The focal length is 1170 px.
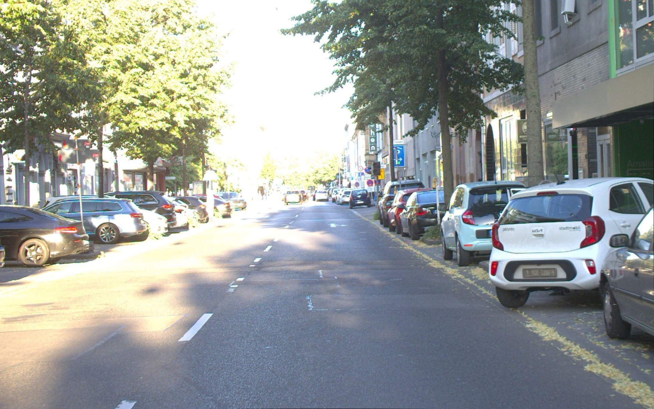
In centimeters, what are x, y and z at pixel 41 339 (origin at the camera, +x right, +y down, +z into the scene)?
(-302, 147, 1242)

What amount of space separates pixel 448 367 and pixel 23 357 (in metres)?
4.13

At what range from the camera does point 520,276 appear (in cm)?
1376

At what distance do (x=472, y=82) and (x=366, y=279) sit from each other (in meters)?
14.2

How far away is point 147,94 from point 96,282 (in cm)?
1903

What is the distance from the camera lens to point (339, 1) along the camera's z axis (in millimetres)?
29625

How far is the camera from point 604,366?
10.1 metres

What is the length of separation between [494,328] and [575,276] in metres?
1.24

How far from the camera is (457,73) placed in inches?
1214

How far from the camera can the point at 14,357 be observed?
11112 mm

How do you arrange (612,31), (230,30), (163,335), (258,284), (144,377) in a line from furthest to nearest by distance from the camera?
1. (230,30)
2. (612,31)
3. (258,284)
4. (163,335)
5. (144,377)

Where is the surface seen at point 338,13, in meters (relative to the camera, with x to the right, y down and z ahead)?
(0.36, -4.77, 29.94)

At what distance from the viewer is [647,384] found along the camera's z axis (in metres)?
8.93

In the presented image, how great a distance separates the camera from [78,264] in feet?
89.3

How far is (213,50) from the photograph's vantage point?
48970 mm

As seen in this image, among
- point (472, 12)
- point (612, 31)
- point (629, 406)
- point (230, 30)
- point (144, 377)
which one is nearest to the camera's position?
point (629, 406)

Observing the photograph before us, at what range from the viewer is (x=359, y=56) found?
32.6m

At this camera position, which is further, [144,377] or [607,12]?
[607,12]

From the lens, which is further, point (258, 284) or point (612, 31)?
point (612, 31)

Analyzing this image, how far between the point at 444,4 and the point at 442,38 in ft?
2.70

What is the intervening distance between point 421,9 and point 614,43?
180 inches

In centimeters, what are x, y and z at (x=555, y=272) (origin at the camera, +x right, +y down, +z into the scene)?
(265, 83, 1341)

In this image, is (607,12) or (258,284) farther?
(607,12)
